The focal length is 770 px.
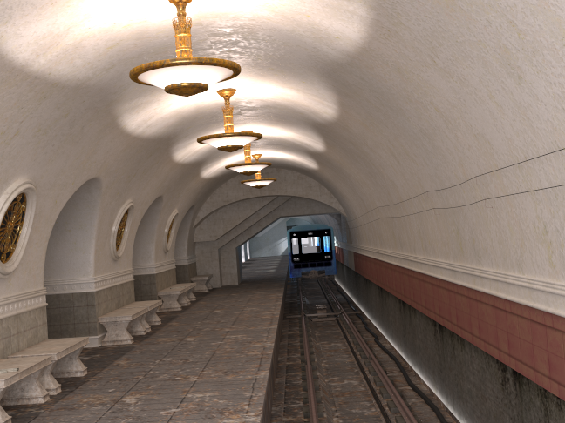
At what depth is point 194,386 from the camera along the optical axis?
930 cm

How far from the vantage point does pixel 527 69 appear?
500cm

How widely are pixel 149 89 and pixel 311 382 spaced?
5.85m

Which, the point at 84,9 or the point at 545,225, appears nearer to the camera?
the point at 545,225

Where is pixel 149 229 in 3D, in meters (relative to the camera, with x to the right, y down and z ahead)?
(-3.37, 0.45, 19.46)

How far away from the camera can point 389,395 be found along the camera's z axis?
12596 millimetres

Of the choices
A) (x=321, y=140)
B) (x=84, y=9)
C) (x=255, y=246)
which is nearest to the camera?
(x=84, y=9)

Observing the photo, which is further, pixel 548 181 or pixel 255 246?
pixel 255 246

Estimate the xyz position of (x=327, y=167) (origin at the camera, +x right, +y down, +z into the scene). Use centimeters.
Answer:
(115, -113, 1987)

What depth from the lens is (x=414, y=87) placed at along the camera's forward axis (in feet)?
24.8

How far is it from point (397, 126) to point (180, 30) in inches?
143

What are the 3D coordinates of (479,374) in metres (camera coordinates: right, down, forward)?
(2.37, 1.96, 9.43)

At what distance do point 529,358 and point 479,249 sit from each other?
1712 mm

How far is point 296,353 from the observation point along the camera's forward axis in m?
17.9

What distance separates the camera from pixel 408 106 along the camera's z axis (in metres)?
8.37

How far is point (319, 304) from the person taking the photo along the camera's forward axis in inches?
1219

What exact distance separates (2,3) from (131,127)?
19.1ft

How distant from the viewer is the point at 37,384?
8.93 metres

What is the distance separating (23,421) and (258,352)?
14.4 ft

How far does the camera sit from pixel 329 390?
14.1m

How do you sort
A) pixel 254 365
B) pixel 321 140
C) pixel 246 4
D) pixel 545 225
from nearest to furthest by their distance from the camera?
pixel 545 225, pixel 246 4, pixel 254 365, pixel 321 140

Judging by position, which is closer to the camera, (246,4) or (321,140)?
(246,4)

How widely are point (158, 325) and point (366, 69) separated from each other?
32.1 feet
